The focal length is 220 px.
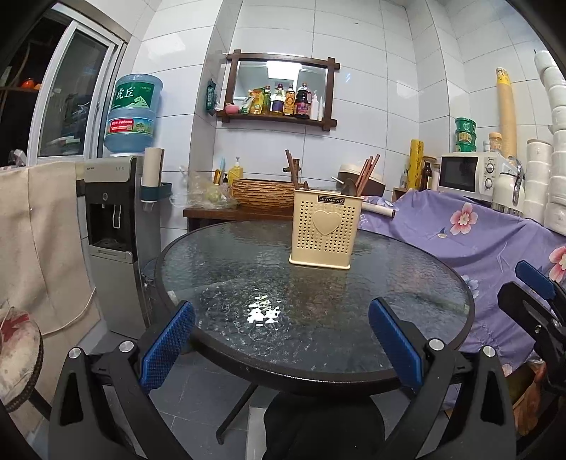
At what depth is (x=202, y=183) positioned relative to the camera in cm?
101.9

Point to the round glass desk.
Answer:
[406,300]

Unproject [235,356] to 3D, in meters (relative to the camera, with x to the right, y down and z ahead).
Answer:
(-0.050, 0.125, 0.201)

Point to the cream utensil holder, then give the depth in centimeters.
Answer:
(325,231), 43.4 centimeters

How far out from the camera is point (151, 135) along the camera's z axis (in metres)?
0.841

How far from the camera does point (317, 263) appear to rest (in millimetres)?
458

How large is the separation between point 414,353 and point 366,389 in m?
0.157

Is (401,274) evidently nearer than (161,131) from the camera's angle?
Yes

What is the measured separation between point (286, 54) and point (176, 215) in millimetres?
1318

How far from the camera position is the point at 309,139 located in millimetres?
1321

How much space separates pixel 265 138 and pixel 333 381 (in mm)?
1394

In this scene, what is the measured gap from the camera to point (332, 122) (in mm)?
1241

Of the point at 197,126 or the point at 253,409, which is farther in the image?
the point at 197,126

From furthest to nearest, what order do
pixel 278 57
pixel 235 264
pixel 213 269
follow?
pixel 278 57 > pixel 235 264 > pixel 213 269

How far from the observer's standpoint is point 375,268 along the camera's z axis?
0.477 meters

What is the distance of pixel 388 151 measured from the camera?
1.348 meters

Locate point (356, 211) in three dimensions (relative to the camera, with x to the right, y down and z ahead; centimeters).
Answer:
(14.8, -5.4, 41.3)

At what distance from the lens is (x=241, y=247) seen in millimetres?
540

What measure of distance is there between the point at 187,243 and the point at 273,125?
3.562 feet
